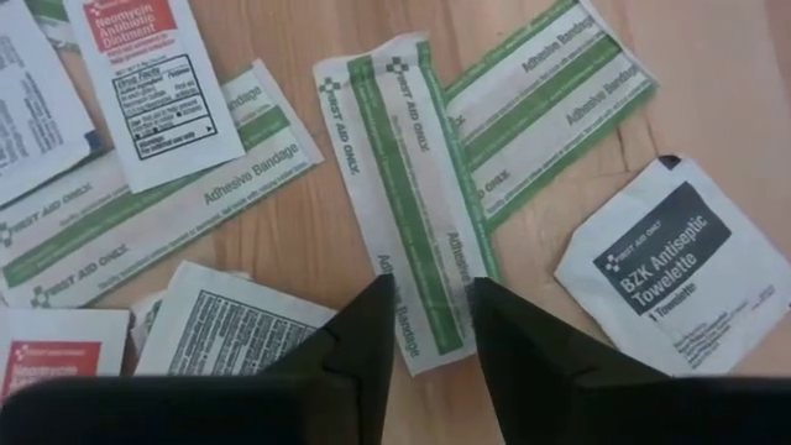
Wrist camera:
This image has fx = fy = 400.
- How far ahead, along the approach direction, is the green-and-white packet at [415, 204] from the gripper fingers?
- 1.1 cm
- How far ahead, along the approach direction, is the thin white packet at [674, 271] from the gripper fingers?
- 0.6 cm
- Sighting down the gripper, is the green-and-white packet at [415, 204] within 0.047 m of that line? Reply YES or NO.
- YES
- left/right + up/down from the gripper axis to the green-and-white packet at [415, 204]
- left by 0.5 cm / up by 2.1 cm
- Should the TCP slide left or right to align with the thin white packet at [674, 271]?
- right
